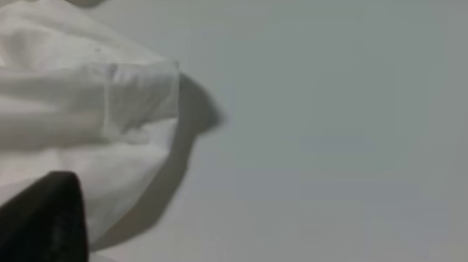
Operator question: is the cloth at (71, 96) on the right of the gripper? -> No.
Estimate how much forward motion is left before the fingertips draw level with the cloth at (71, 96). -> I'd say 28.3 cm.
